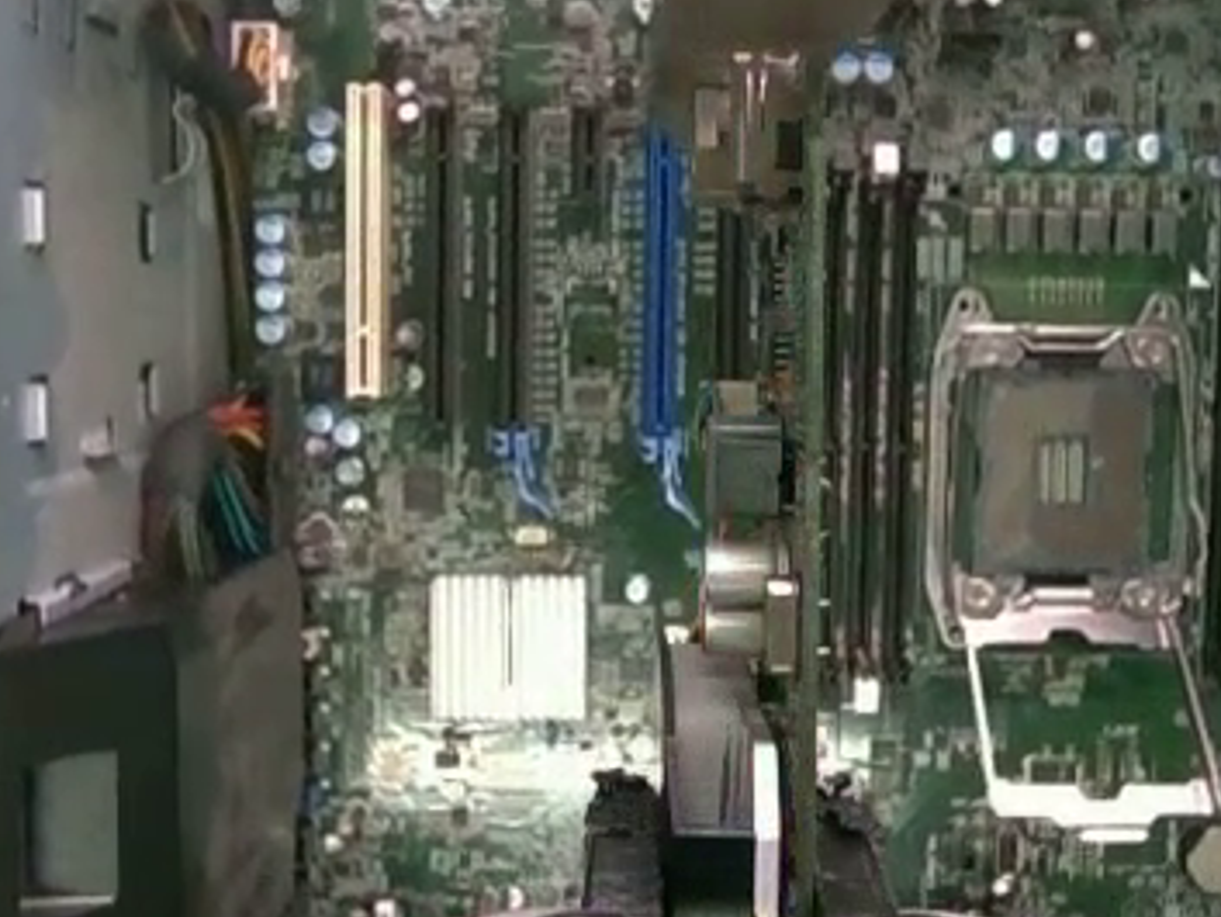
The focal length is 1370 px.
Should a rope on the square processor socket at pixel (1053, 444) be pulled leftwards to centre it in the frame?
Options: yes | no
yes
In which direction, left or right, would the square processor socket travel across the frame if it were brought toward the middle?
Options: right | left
left
